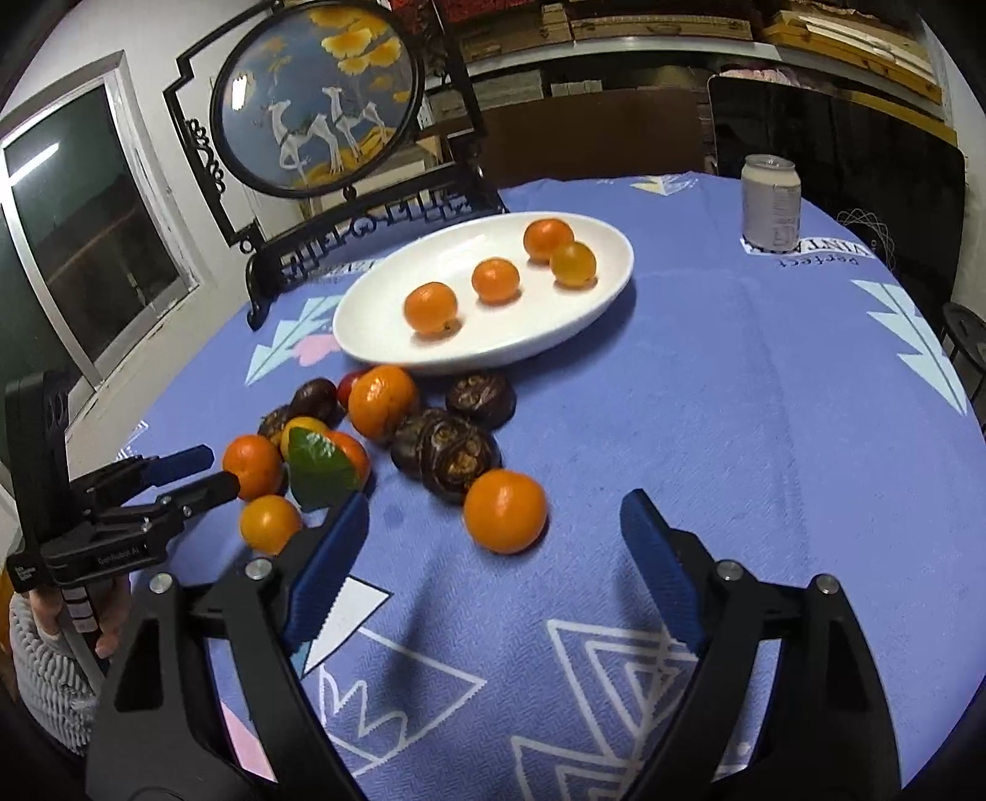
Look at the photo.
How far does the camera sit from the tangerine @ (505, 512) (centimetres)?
Approx. 14.7 cm

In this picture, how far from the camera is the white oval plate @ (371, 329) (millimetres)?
Approx. 313 mm

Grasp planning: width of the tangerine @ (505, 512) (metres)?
Approx. 0.035 m

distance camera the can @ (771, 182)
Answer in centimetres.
Approx. 23.3 cm

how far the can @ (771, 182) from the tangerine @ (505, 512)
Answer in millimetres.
Approx. 354 mm

